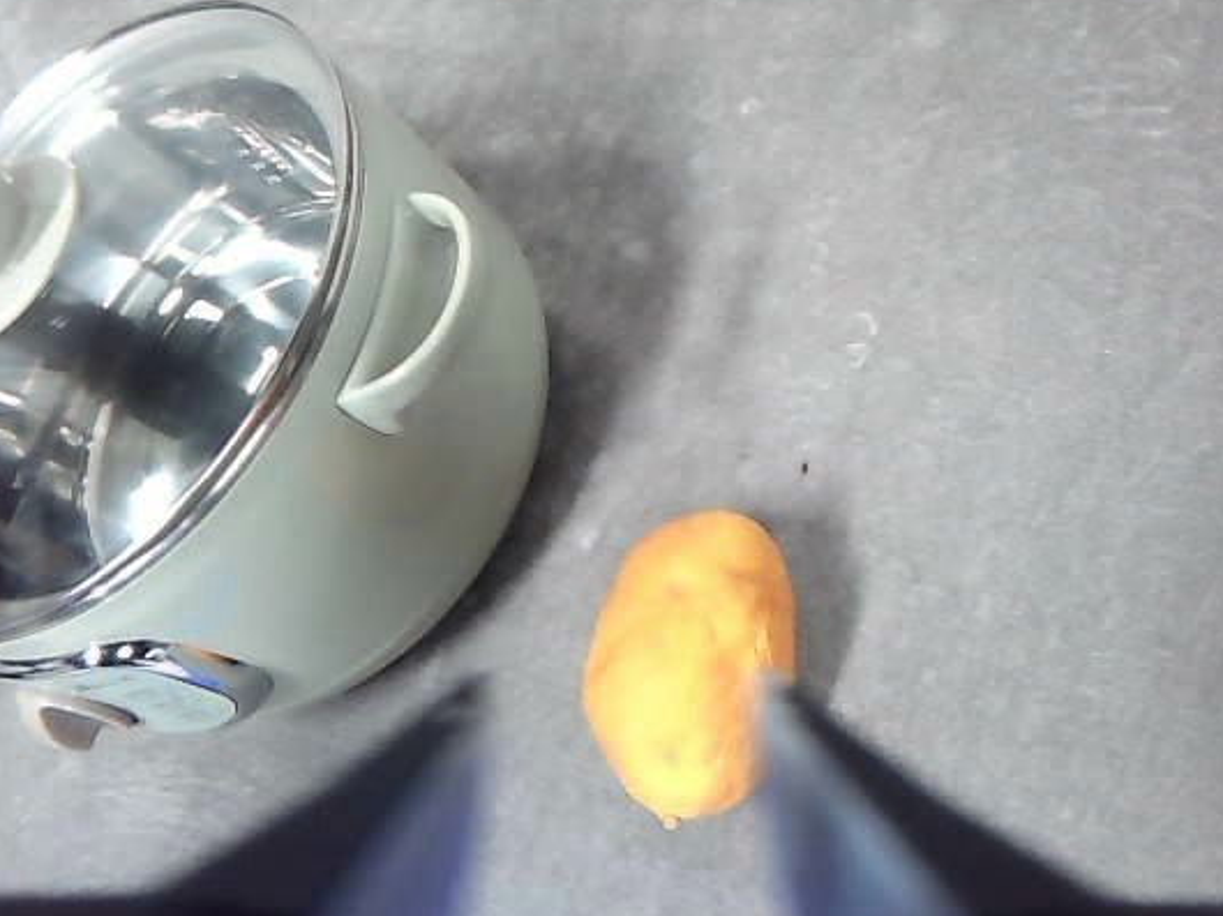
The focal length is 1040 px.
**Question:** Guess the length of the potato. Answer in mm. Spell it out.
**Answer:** ninety-one millimetres

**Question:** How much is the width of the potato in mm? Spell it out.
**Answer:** fifty-four millimetres

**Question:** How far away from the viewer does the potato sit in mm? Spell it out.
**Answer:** two hundred ninety-three millimetres

